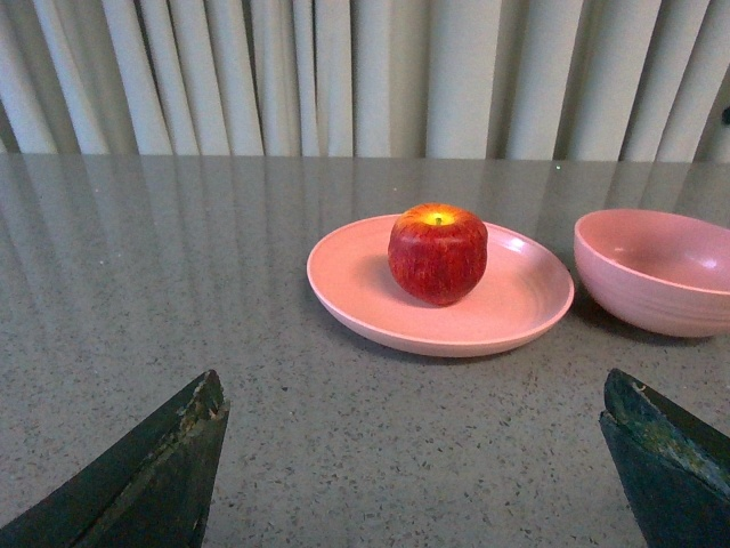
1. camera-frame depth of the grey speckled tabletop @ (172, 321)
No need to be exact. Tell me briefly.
Roughly 319 mm.
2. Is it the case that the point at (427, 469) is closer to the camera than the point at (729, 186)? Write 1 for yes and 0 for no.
1
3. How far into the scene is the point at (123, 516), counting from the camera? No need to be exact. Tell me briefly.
It's roughly 64 mm from the lens.
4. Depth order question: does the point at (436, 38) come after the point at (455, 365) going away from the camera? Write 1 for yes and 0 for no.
1
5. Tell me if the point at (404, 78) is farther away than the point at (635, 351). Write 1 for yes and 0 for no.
1
